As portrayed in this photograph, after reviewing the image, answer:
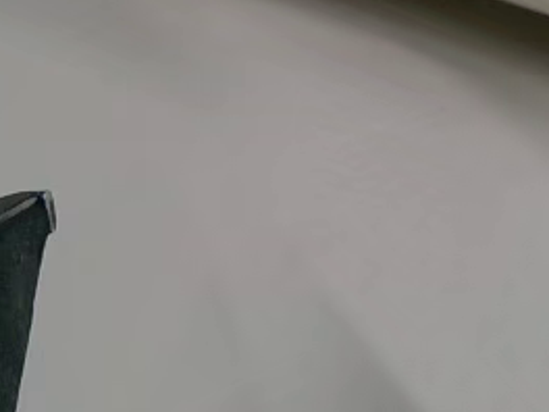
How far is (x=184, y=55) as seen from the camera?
0.235 meters

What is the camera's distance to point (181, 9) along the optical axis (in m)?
0.257

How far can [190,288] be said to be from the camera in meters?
0.162

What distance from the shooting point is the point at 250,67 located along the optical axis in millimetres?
232

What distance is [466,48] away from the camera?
9.93 inches

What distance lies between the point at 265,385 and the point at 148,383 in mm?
20

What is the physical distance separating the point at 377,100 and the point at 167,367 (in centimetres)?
10.7

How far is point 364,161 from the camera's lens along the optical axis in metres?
0.201

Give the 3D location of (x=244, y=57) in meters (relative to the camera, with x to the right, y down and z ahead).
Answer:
(-0.009, -0.043, 0.237)

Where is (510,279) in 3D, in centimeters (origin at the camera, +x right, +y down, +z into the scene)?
(4.9, 1.5, 17.0)

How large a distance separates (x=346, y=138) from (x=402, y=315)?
62 mm

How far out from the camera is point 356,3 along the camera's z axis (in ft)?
0.880

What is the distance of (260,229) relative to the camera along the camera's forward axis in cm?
17.7

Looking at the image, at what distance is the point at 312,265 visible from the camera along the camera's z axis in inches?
6.67

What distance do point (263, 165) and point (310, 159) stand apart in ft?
0.041

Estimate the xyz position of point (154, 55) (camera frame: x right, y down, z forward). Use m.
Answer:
(-0.034, -0.043, 0.233)
